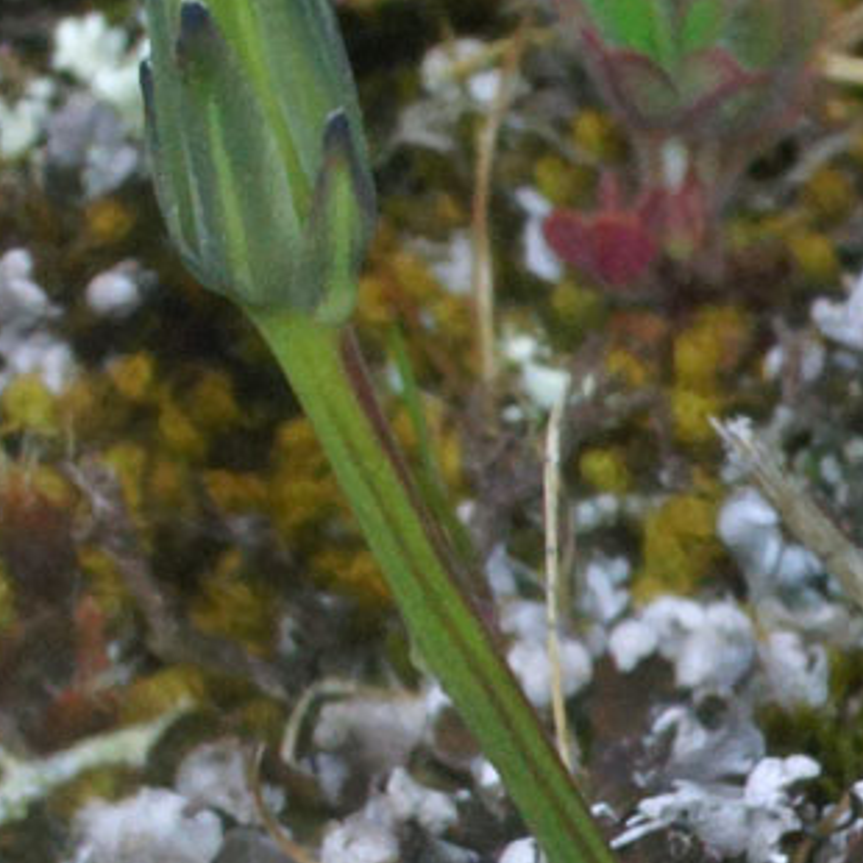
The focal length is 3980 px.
The dry grass blade at column 555, row 577 is how far from the camera in cm? Just the number.
=> 14.2
